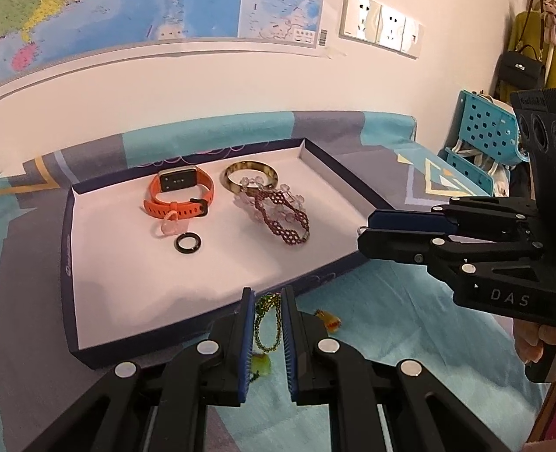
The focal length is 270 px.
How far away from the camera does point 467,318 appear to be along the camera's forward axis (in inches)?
7.87

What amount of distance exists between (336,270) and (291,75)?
30.9 centimetres

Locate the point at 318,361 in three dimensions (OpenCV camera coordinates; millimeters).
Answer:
(13, 41, 75)

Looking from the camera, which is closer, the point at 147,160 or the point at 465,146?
the point at 147,160

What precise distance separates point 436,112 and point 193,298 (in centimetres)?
78.4

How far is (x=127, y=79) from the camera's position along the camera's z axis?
25.0cm

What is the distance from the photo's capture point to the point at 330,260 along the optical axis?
0.235 metres

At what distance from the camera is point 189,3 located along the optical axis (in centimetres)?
22.6

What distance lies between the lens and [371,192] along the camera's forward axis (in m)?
0.279

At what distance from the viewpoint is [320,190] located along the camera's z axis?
31.3 centimetres

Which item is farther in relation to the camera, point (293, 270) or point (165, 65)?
point (165, 65)

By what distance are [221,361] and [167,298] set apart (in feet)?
0.405

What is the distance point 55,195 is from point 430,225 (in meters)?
0.378

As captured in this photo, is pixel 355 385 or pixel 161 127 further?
pixel 161 127

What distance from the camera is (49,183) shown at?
241mm

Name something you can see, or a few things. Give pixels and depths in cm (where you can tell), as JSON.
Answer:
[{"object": "yellow-green pendant", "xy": [261, 365], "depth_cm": 15.2}, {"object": "shallow navy tray", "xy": [66, 279], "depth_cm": 14.7}, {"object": "dark red beaded bracelet", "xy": [285, 218]}, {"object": "pink ring", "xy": [167, 225]}, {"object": "yellow-brown bangle", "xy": [250, 177]}, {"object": "black ring", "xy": [187, 243]}]

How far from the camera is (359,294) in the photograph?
8.31 inches

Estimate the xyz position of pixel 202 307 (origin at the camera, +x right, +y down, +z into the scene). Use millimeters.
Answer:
(-54, 58, 182)
